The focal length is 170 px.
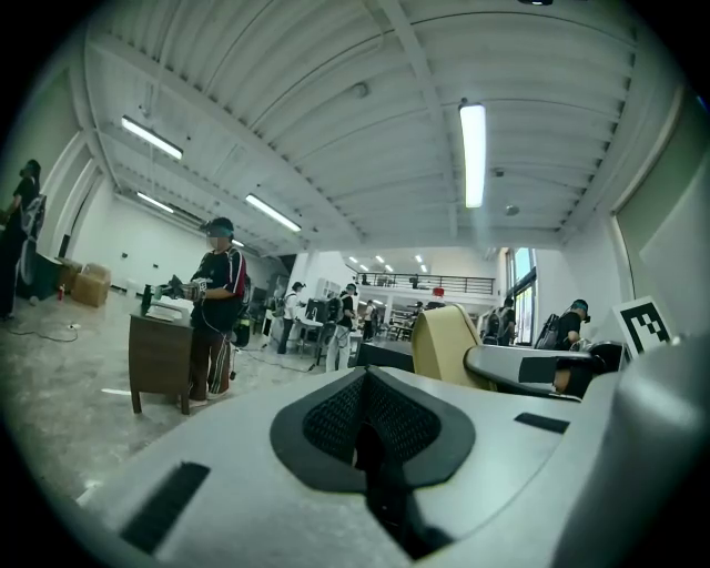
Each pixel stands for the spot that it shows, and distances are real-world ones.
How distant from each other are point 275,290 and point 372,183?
13.251 ft

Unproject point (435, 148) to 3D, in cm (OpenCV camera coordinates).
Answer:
(81.9, -143.1, 138.7)

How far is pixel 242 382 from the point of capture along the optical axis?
1715 mm

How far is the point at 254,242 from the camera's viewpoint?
4721 millimetres

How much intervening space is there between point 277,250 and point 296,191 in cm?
277.6

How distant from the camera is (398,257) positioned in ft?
18.32

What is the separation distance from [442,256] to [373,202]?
402.5cm

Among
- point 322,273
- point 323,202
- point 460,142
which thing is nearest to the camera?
point 460,142

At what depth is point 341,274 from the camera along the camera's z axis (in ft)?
17.81

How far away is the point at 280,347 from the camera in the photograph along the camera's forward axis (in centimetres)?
332.8

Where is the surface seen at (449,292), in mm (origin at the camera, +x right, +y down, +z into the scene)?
(3330, 320, 5611)

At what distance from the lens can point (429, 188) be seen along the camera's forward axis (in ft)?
6.44

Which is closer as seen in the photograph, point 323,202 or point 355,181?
point 355,181

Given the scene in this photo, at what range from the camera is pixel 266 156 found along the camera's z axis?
5.525 feet

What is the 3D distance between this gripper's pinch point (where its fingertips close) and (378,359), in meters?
0.26

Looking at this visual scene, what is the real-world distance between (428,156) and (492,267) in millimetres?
5492

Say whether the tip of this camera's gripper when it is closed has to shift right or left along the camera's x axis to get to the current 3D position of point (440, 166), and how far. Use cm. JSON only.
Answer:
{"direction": "right", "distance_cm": 96.2}

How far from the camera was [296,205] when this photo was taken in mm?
2934

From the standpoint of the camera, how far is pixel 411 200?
229.9 cm

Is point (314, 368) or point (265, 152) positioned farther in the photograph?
point (314, 368)

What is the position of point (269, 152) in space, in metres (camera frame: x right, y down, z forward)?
(-1.131, -1.675, 1.667)

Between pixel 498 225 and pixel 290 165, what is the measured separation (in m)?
3.40

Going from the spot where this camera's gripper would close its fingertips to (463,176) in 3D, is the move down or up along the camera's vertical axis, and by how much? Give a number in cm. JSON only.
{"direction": "up", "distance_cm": 134.8}

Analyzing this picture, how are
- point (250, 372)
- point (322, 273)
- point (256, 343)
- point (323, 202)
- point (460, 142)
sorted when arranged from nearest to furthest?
point (460, 142) → point (250, 372) → point (323, 202) → point (256, 343) → point (322, 273)

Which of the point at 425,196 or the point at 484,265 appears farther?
the point at 484,265

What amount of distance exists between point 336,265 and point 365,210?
270.0 centimetres

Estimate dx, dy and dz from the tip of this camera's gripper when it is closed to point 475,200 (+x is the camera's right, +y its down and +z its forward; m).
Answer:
(1.293, -0.977, 1.409)
